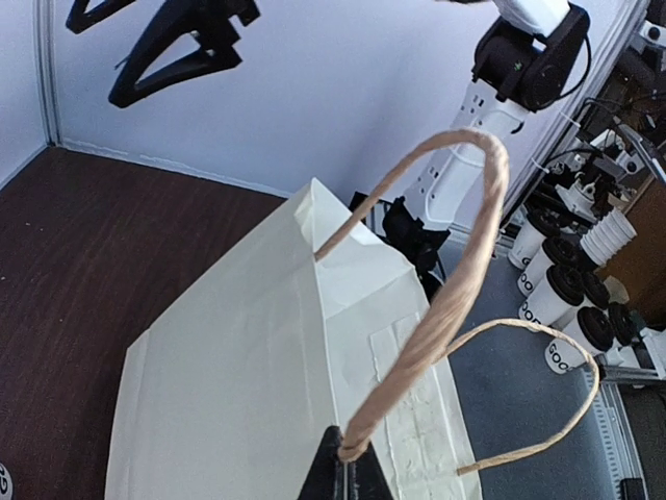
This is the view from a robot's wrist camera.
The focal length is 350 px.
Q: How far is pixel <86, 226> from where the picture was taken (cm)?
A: Roughly 44.8 centimeters
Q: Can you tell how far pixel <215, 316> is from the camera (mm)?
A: Roughly 210 millimeters
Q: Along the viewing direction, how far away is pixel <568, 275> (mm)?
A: Roughly 539 millimeters
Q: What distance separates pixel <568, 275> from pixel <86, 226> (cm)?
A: Roughly 81.6 centimeters
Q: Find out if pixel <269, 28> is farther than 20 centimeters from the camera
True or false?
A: True
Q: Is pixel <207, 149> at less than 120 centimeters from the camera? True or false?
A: True
